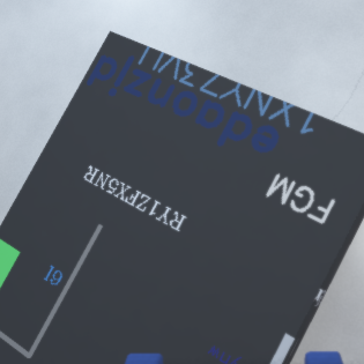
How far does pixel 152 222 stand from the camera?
0.552 feet

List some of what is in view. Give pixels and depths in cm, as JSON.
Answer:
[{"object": "book", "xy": [144, 261], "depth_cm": 16.5}]

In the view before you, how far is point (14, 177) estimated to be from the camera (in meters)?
0.23

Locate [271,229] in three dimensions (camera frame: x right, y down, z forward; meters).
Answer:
(0.031, 0.016, 0.151)

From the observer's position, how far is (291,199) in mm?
151

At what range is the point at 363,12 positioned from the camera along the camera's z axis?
18.3 centimetres

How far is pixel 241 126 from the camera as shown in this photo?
0.16 meters

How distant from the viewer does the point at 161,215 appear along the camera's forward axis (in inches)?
6.60

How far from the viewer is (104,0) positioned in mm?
234

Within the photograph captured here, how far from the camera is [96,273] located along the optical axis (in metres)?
0.17
